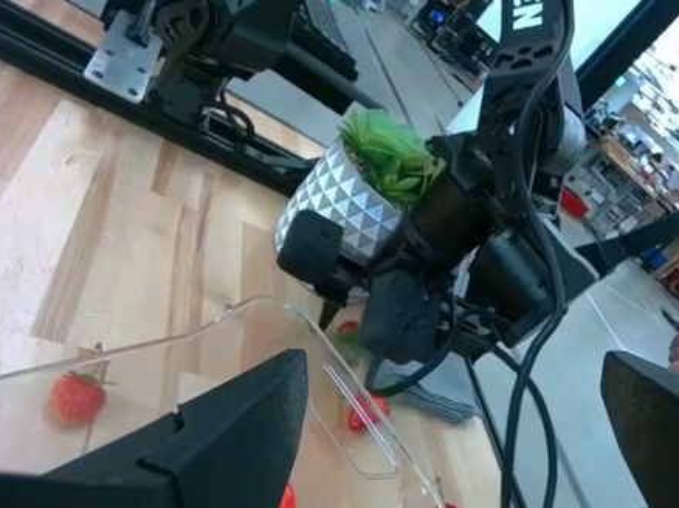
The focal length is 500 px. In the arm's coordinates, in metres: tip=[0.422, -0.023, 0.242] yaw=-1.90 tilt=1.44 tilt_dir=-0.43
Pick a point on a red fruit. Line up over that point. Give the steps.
Red fruit: pixel (78, 395)
Going straight down, the gripper lands: below the image
Offset right in the image ≈ -0.089 m
Offset up in the image ≈ 0.123 m
Image right, in the arm's axes = (cos(yaw), sin(yaw)) = (cos(-1.90), sin(-1.90)) = (-0.323, -0.946)
Image up, in the arm's axes = (-sin(yaw), cos(yaw)) = (0.946, -0.323)
Move = offset right × image right + offset up × image up = -0.089 × (-0.323, -0.946) + 0.123 × (0.946, -0.323) = (0.145, 0.044) m
Goal = tip + move = (0.422, -0.023) + (0.145, 0.044) = (0.567, 0.021) m
Distance to move = √(0.145² + 0.044²) = 0.152 m
Already lined up (within 0.02 m)? 0.152 ≥ 0.02, so no
